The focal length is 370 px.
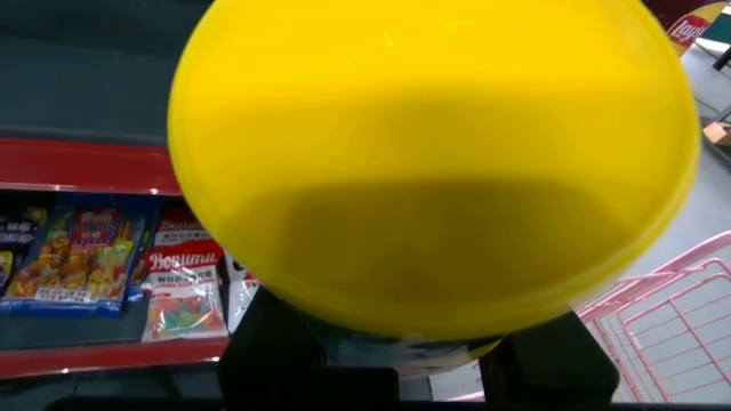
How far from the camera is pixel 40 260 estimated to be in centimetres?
60.7

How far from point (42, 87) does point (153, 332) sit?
0.423m

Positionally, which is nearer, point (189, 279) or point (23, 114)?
point (23, 114)

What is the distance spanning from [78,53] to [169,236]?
39.1 centimetres

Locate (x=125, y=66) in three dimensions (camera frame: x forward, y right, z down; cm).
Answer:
(36.9, -23.7, -13.9)

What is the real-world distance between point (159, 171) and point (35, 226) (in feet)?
1.786

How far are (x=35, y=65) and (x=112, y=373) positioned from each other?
19.58 inches

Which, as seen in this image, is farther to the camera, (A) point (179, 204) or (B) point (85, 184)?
(A) point (179, 204)

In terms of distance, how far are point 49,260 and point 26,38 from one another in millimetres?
399

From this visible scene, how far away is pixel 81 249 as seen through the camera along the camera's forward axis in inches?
24.86

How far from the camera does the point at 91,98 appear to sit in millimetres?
325

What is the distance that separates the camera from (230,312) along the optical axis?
645 mm

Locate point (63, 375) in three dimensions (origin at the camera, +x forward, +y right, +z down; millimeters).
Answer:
(594, -480, 273)

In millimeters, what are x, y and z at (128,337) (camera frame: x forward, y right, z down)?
(595, -377, 213)

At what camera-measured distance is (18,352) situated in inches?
21.91

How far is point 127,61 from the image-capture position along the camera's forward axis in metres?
0.376

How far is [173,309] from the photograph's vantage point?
0.620 m

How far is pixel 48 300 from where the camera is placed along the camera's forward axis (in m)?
0.577

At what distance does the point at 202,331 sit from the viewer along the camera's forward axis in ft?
2.027

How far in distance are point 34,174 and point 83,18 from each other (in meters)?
0.238

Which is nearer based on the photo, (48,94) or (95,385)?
(48,94)
